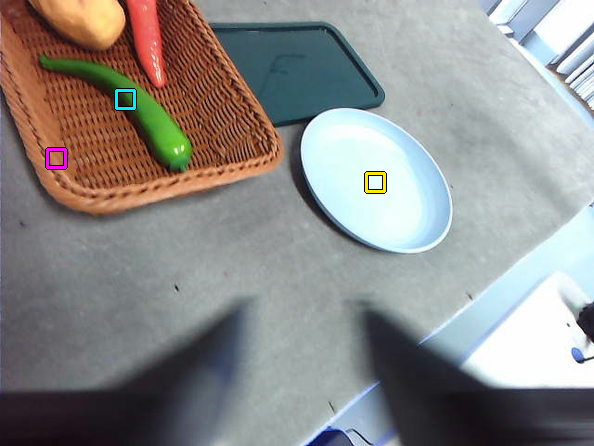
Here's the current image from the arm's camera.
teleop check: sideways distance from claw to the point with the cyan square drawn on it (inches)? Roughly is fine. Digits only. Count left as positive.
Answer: 6
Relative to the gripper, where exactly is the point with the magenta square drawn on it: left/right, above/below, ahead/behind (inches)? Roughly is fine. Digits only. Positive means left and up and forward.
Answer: [7, 0, 7]
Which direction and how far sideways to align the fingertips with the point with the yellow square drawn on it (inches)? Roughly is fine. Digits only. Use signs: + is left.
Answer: -3
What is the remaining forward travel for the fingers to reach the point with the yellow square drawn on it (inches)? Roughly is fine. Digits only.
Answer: 15
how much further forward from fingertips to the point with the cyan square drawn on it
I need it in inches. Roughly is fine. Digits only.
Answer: 11
